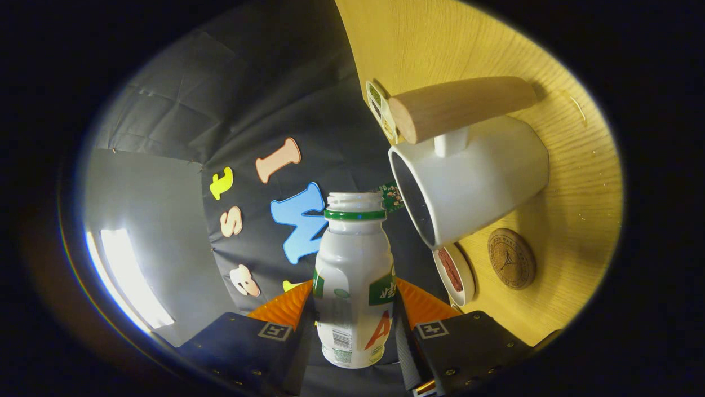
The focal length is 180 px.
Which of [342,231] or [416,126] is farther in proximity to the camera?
[342,231]

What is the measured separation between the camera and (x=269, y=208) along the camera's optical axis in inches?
34.70

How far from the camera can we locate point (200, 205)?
1.085 m

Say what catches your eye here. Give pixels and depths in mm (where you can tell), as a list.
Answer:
- bright white strip (132, 278)
- paler grey panel (143, 193)
- black cloth wall (255, 92): 749 mm

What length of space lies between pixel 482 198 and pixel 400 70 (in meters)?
0.321

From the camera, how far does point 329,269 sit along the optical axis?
0.095m

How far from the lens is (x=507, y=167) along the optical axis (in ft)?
0.282

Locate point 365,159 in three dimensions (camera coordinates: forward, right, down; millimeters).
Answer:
(800, 56, -199)

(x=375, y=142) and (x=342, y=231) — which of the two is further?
(x=375, y=142)

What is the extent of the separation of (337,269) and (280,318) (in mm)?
47

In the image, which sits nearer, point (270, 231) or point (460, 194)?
point (460, 194)

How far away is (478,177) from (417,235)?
661mm

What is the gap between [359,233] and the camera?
0.098 m

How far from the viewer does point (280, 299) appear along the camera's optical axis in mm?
95

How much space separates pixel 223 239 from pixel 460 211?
127.0cm

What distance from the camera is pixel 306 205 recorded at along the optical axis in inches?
32.81

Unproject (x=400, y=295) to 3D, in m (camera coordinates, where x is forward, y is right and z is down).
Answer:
(0.103, 0.031, 0.073)

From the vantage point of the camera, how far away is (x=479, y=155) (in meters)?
0.089
